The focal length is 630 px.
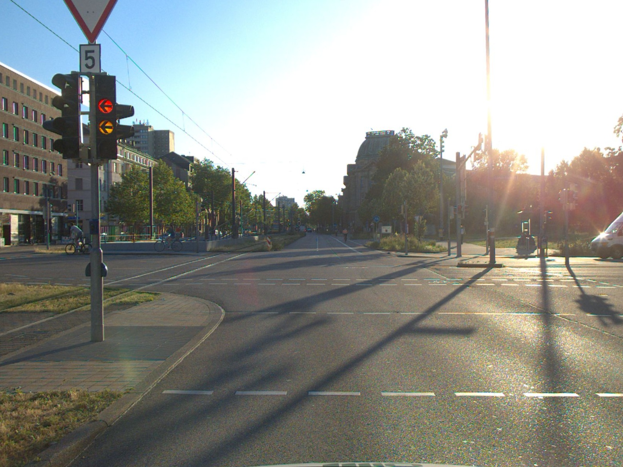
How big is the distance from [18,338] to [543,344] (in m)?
7.49

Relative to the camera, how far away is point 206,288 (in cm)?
1683

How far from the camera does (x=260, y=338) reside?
9.12 m

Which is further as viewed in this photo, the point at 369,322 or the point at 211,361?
the point at 369,322

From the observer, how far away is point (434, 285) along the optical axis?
17.6m

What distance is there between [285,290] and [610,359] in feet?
31.8

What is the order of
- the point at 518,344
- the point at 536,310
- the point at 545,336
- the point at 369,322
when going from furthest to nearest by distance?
the point at 536,310 → the point at 369,322 → the point at 545,336 → the point at 518,344

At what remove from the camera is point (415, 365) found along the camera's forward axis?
7.19 metres

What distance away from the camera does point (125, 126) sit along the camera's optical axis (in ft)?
28.6

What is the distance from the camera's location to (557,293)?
1549cm

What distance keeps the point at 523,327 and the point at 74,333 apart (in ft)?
22.9

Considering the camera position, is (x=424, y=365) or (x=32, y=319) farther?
(x=32, y=319)

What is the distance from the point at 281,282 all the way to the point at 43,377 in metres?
12.1

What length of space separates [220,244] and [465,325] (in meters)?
42.0

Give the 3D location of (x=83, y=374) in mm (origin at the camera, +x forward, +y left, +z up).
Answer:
(6718, 2384, -1415)

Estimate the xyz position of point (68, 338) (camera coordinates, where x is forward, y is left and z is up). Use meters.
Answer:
(9.13, 3.46, -1.43)

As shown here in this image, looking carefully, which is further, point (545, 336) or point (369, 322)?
point (369, 322)

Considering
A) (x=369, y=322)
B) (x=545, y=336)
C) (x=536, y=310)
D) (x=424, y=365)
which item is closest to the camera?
(x=424, y=365)

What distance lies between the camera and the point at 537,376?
21.9 feet

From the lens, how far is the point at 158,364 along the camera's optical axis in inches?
284

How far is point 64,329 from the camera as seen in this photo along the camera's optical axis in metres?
9.77

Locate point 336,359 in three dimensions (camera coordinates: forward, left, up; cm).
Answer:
(766, -31, -146)

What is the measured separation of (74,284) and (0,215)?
210ft
